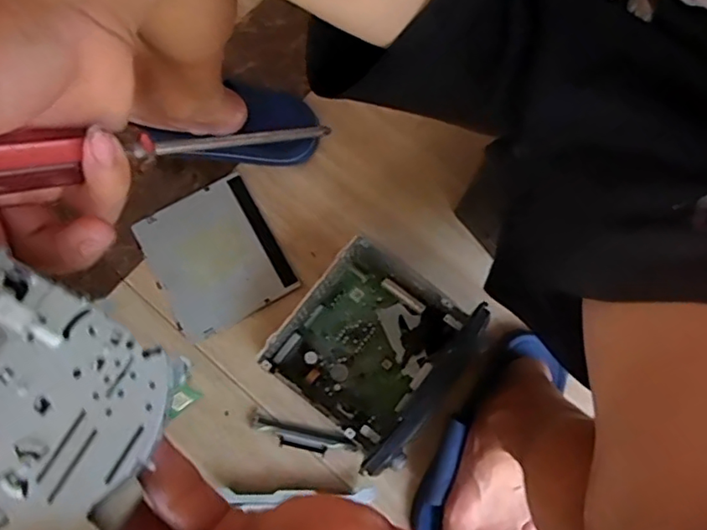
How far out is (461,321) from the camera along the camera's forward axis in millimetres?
611

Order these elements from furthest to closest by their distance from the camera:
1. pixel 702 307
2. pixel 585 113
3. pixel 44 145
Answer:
pixel 585 113
pixel 702 307
pixel 44 145

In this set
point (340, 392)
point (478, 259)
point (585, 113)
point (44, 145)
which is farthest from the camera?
point (478, 259)

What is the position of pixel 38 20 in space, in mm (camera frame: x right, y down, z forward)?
(-113, -88, 206)

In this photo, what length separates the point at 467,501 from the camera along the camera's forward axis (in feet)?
1.97

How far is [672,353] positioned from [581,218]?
0.14m

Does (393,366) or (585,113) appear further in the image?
(393,366)

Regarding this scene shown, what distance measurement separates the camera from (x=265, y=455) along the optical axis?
662 mm

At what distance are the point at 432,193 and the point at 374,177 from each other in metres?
0.08

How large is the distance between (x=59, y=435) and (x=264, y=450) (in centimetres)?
50.8

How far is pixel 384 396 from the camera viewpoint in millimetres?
671

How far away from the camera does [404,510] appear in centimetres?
65.2

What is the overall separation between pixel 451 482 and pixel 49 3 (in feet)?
1.85

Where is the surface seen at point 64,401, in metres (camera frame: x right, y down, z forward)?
(-0.094, 0.045, 0.187)

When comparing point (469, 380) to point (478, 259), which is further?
point (478, 259)

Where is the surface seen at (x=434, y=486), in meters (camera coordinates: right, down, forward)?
(0.089, 0.245, 0.627)

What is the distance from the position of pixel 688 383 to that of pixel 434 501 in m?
0.39

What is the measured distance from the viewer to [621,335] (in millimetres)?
358

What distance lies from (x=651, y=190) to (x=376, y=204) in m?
0.41

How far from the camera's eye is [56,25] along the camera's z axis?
0.21 metres

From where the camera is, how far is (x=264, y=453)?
0.66 metres

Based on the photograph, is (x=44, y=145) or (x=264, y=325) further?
(x=264, y=325)

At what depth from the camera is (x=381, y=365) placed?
0.69m
